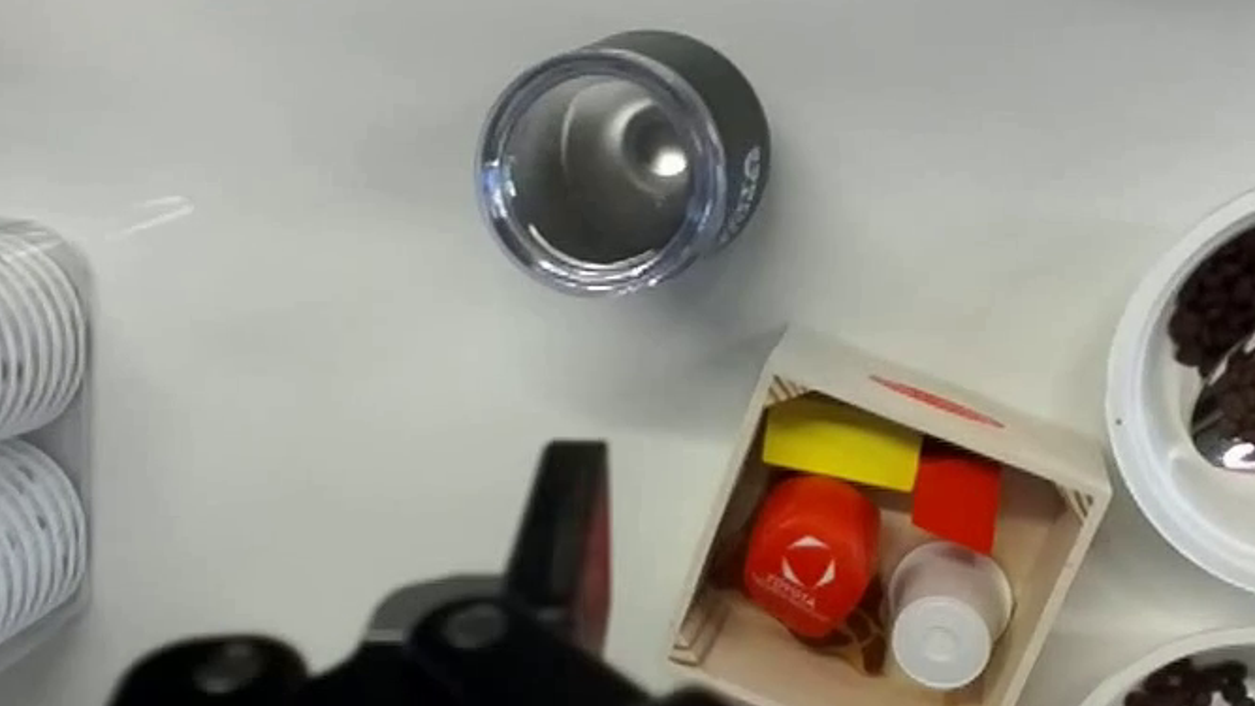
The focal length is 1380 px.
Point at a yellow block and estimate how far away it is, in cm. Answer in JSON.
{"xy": [825, 437], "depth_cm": 53.8}
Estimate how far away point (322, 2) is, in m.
0.580
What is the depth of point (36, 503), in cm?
62.6
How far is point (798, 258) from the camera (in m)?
0.558
